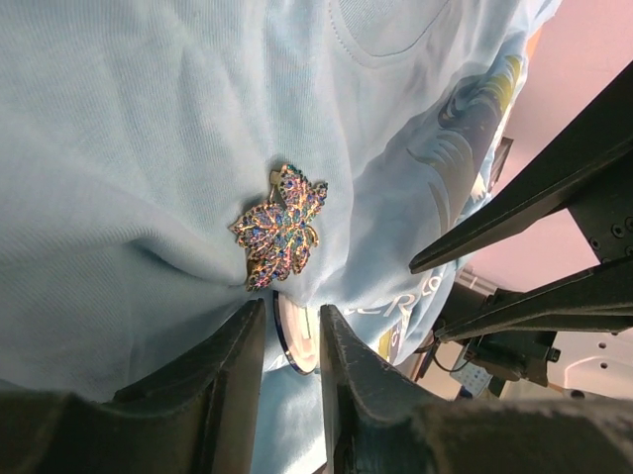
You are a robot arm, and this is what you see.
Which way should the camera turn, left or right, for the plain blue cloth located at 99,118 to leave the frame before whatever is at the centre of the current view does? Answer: right
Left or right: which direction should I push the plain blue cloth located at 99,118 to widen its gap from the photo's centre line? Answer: left
